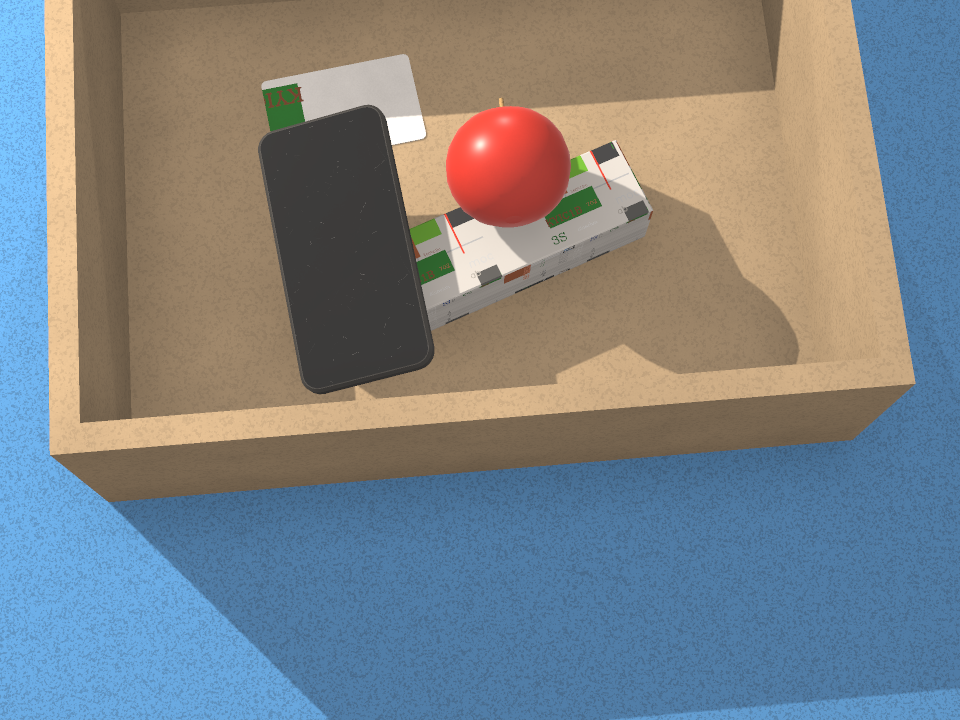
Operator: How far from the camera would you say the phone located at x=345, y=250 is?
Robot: 79.0 centimetres
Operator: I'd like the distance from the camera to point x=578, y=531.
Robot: 81.1 centimetres
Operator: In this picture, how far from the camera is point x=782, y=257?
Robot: 85.0 centimetres
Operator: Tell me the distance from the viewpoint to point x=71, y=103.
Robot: 74.4 centimetres
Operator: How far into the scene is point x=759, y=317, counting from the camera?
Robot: 84.1 centimetres
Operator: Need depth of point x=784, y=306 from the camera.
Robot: 84.3 centimetres
